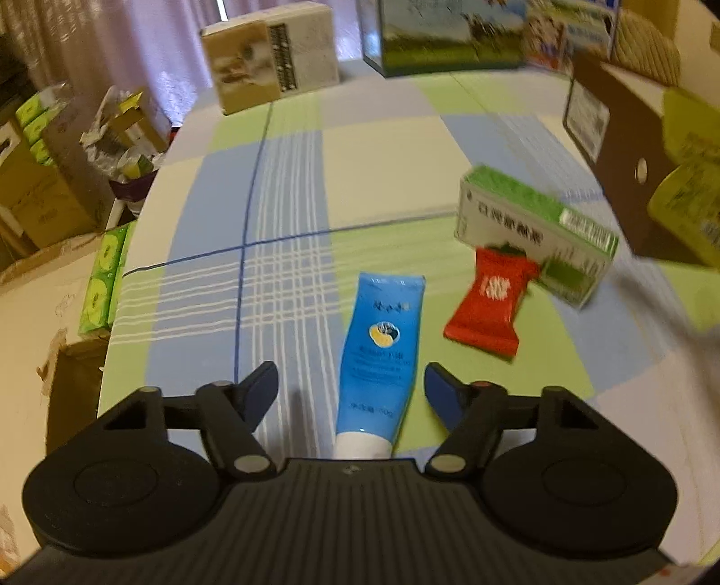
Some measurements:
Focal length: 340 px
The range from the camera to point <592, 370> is 7 inches.
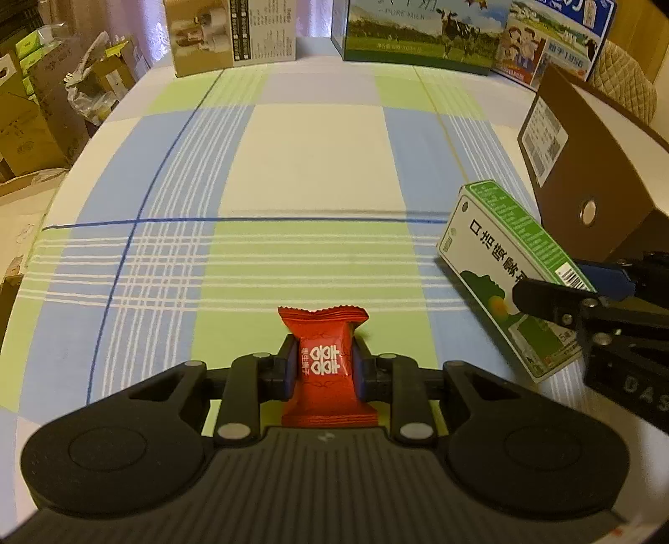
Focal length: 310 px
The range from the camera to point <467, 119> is 13 inches.
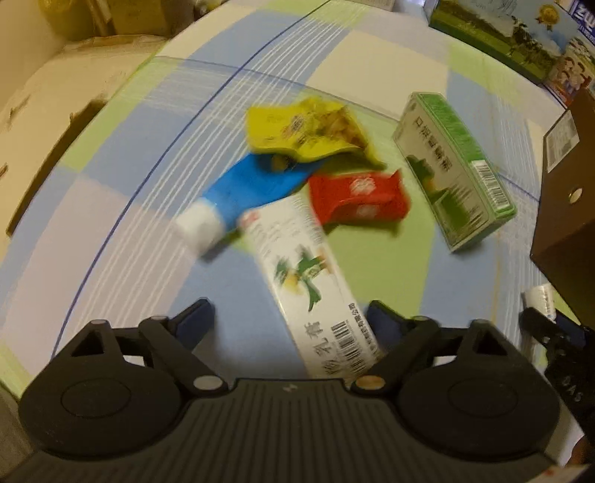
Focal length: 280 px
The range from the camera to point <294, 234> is 6 inches.
